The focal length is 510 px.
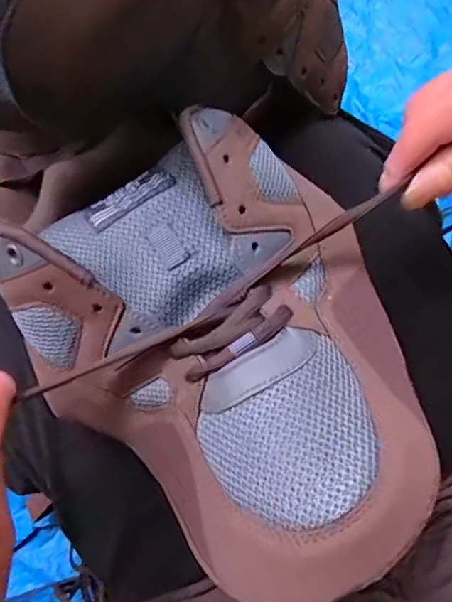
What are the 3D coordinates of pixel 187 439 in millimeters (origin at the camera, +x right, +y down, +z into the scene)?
(-16, 56, 203)

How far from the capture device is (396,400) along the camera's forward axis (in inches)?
7.87

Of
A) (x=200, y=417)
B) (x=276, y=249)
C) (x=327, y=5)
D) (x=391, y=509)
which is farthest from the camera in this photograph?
(x=327, y=5)

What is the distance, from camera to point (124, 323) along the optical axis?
8.15 inches

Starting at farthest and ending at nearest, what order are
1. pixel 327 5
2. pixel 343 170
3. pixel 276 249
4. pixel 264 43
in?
pixel 343 170 > pixel 327 5 > pixel 264 43 > pixel 276 249

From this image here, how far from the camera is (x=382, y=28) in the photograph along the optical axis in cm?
79.3

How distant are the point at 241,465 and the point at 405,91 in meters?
0.754

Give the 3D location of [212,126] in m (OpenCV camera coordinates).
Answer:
(-0.006, -0.074, 0.216)

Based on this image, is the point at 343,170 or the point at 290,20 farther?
the point at 343,170

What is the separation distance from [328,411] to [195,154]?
0.113m

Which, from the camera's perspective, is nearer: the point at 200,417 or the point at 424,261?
the point at 200,417

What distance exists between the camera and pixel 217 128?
217mm

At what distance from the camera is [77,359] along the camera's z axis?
0.216 m

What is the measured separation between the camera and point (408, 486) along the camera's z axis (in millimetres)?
173

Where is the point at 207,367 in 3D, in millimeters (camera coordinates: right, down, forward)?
(-7, 25, 194)

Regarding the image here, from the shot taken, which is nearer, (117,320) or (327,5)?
(117,320)

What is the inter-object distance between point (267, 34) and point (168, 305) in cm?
14.2

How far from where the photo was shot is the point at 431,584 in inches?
10.13

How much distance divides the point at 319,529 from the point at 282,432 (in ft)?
0.111

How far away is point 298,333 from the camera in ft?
0.647

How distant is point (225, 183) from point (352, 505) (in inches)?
5.09

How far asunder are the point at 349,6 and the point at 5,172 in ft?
2.156

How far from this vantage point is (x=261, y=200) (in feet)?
0.715
